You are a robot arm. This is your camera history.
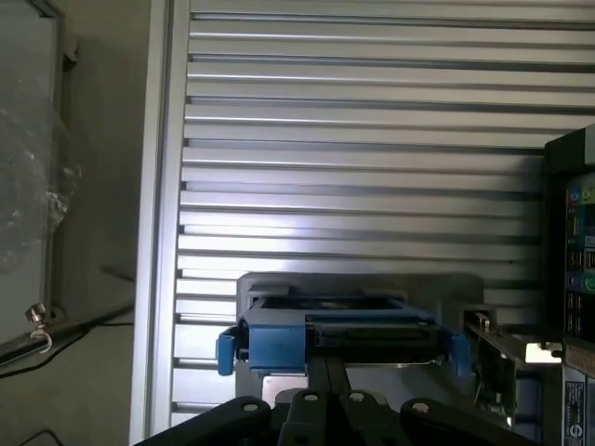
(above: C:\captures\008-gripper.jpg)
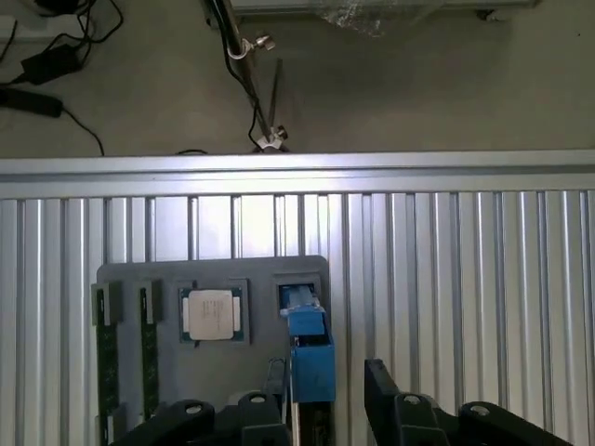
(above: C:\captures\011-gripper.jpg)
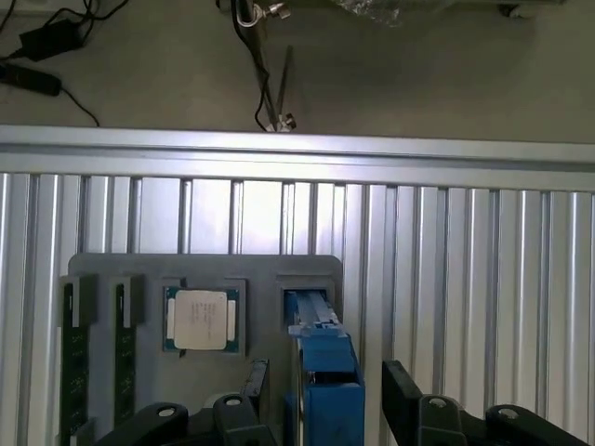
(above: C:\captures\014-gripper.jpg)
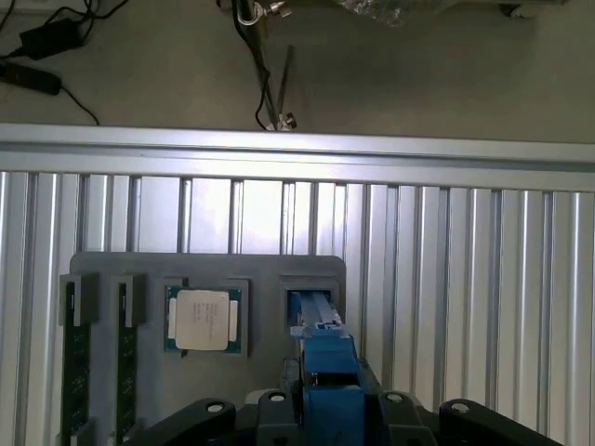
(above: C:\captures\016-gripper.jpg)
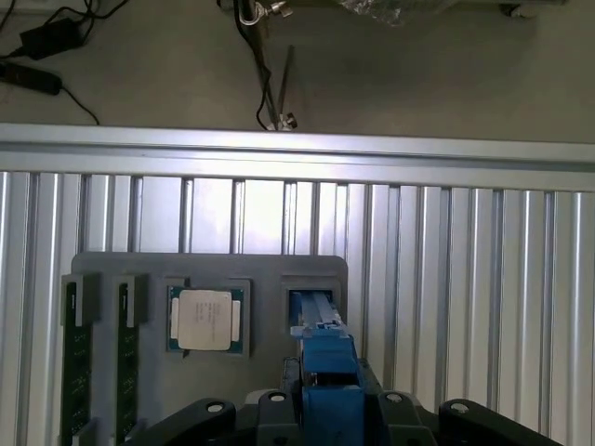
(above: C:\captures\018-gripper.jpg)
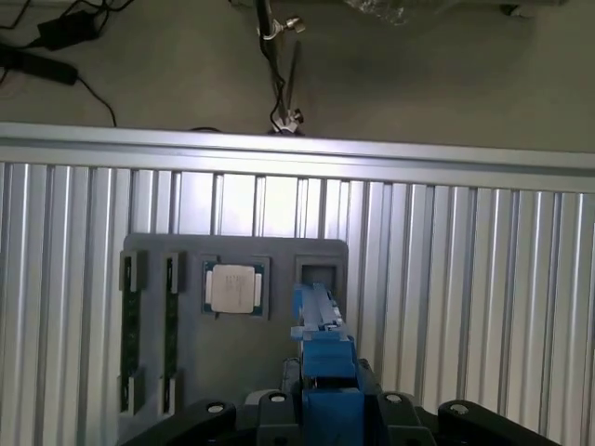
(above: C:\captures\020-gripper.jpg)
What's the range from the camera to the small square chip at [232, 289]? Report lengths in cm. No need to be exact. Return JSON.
{"answer_cm": 32}

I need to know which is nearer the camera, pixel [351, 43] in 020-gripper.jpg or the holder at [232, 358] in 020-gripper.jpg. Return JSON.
{"answer": "holder at [232, 358] in 020-gripper.jpg"}

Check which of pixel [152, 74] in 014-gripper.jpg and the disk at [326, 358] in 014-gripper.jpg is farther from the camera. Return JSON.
{"answer": "pixel [152, 74] in 014-gripper.jpg"}

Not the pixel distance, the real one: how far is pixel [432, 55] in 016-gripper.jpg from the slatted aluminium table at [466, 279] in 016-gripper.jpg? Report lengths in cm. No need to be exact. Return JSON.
{"answer_cm": 109}

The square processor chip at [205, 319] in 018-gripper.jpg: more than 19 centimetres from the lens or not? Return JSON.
{"answer": true}

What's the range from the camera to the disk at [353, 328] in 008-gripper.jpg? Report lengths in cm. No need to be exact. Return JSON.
{"answer_cm": 18}

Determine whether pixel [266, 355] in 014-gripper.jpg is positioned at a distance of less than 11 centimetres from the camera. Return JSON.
{"answer": false}

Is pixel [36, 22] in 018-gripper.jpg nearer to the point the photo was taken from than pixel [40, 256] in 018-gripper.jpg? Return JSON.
{"answer": false}

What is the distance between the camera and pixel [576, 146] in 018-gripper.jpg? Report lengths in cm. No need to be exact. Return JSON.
{"answer_cm": 28}

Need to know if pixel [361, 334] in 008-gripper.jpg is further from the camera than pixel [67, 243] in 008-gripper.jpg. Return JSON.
{"answer": false}

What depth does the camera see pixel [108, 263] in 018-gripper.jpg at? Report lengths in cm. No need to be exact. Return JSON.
{"answer_cm": 27}

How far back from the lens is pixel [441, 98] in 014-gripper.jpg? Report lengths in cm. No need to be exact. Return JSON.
{"answer_cm": 115}

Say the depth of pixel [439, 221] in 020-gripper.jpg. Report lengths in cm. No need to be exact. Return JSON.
{"answer_cm": 34}

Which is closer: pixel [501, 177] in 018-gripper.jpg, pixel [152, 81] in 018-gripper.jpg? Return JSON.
{"answer": "pixel [501, 177] in 018-gripper.jpg"}

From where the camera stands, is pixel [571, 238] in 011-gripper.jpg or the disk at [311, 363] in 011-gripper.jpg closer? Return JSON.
{"answer": "disk at [311, 363] in 011-gripper.jpg"}

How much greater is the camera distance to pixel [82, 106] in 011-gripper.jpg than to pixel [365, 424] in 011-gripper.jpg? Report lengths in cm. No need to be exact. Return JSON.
{"answer_cm": 87}

